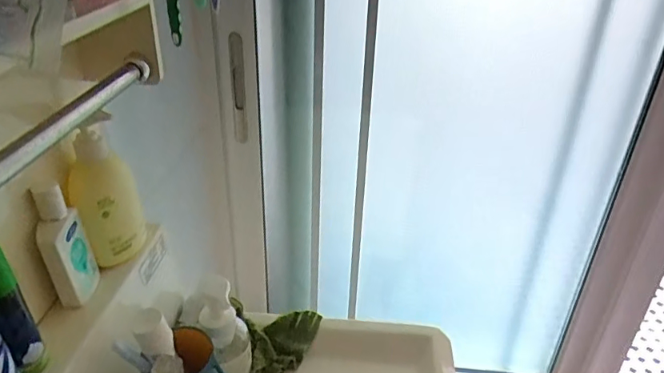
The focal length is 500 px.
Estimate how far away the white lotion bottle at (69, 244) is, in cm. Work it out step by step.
Endpoints: (40, 183), (85, 304)
True size ≈ 12.8 cm
Apparent size = √((85 − 40)² + (304 − 183)²) = 129 px
Depth = focal length × true size / apparent size = 500 × 12.8 / 129 = 49.6 cm
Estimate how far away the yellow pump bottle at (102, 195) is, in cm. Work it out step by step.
Endpoints: (76, 134), (134, 256)
True size ≈ 14.6 cm
Apparent size = √((134 − 76)² + (256 − 134)²) = 135 px
Depth = focal length × true size / apparent size = 500 × 14.6 / 135 = 54.1 cm
